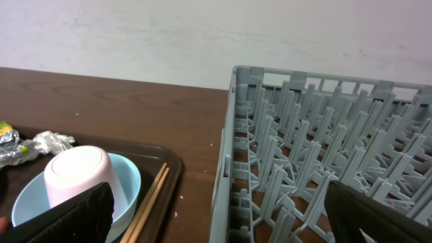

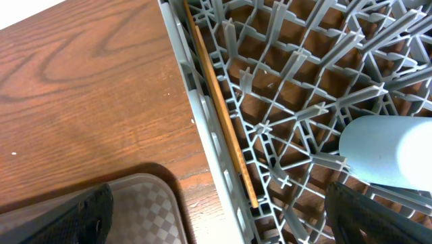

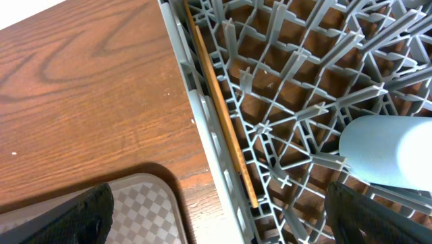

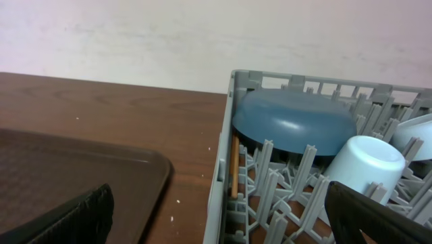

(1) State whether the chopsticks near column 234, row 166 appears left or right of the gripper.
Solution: right
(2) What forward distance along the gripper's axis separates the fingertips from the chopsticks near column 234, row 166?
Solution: 19.8 centimetres
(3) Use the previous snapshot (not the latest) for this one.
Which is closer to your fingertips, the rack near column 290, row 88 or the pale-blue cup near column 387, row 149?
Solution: the pale-blue cup
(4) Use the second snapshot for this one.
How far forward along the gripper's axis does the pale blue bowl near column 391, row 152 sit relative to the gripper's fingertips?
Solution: 8.0 centimetres
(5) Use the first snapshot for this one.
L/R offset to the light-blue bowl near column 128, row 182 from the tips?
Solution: 10.6 centimetres to the left
